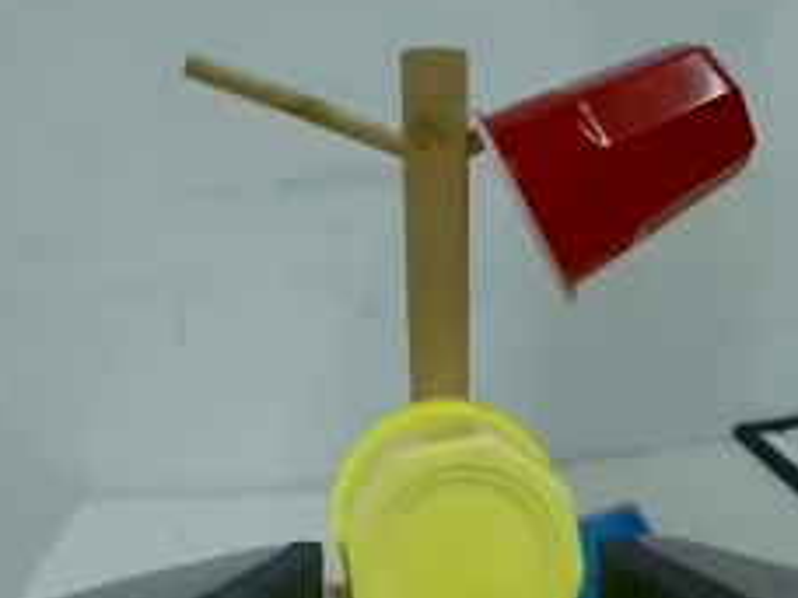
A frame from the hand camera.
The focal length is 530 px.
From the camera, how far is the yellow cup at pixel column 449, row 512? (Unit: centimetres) 9.4 cm
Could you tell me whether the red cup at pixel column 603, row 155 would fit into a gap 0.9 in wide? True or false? False
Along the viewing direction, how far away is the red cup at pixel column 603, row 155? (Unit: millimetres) 147 mm
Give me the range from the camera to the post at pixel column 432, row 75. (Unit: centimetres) 15.1 cm
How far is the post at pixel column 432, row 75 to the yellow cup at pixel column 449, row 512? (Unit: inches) 4.7 in
